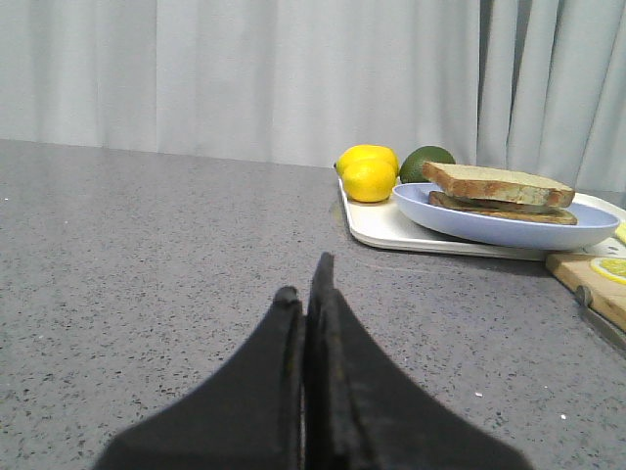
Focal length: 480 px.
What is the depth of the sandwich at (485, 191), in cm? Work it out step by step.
True span: about 13.3 cm
Edges: (437, 185), (571, 202)
Span in pixels = sqrt((571 - 437)^2 + (202 - 185)^2) = 135 px
Depth = focal length * true span / span in pixels = 480 * 13.3 / 135 = 47.3 cm
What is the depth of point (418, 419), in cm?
6.5
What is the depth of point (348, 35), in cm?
73.2
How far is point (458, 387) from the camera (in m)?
0.27
